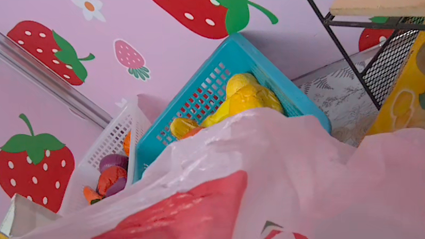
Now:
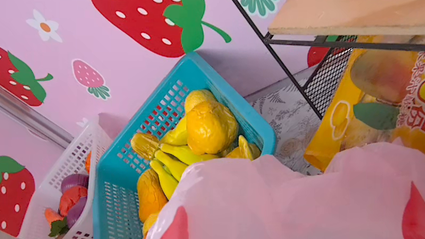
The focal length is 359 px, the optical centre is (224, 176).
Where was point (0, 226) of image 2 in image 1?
[42, 202]
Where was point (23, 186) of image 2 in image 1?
[63, 164]
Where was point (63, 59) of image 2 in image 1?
[105, 39]
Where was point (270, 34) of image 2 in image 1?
[331, 15]
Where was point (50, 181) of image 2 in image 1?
[89, 160]
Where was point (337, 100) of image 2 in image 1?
[400, 88]
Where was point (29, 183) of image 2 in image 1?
[69, 161]
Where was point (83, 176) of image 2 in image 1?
[122, 157]
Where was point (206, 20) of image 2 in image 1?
[253, 0]
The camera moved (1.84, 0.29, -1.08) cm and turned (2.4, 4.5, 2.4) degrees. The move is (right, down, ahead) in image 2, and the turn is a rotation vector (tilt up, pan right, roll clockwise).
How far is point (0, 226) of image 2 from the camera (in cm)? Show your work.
Same point in image 1: (42, 202)
Lens distortion: small
With the camera's turn undone = (42, 202) rotated by (-2.4, -4.5, -2.4) degrees = (6, 227)
Disparity in x = 6 − 0 = 6 px, too small to triangulate
Depth ≈ 78.8 cm
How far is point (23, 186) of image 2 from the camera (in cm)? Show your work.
Same point in image 1: (63, 164)
Lens distortion: small
With the camera's turn undone = (63, 164) rotated by (-2.4, -4.5, -2.4) degrees = (28, 186)
Disparity in x = 28 − 23 = 5 px, too small to triangulate
Depth ≈ 83.6 cm
